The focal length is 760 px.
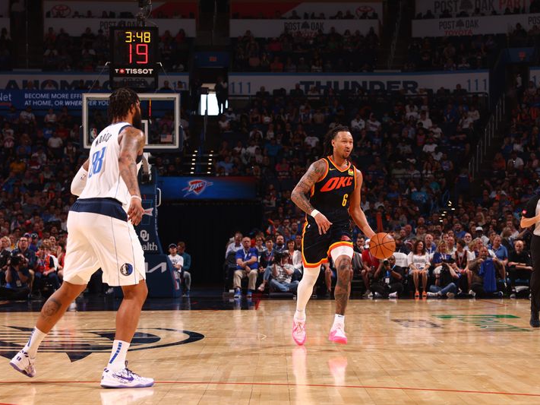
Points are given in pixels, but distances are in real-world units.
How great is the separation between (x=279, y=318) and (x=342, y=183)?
387 centimetres

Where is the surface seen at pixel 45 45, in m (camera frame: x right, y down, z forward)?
(-8.62, -6.05, 29.28)

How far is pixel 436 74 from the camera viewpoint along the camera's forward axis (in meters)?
27.8

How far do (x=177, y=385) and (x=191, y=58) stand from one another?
24.2m

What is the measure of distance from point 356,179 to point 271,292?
30.6ft

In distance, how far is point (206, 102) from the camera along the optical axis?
27.0 metres

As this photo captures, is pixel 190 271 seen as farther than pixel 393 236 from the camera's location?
Yes

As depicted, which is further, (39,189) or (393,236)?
(39,189)

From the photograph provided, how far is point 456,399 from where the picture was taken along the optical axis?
17.0 ft

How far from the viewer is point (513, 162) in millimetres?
23599

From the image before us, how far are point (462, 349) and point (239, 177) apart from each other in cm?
1447

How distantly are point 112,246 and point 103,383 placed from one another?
100 centimetres

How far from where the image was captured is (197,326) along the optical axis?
10599 millimetres

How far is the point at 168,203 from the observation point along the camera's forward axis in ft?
74.6

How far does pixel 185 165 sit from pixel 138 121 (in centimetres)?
1808

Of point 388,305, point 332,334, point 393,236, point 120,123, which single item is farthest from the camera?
point 393,236

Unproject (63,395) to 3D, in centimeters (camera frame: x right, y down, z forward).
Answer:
(-145, 135, 535)

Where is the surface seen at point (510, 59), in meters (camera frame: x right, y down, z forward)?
(8.99, -5.33, 28.34)

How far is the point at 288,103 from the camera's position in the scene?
26684 mm

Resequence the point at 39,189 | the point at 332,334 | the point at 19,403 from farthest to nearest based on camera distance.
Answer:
the point at 39,189 → the point at 332,334 → the point at 19,403

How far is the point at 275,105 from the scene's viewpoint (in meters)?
26.7

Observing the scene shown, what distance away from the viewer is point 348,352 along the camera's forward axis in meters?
7.73

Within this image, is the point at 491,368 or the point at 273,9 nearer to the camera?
the point at 491,368
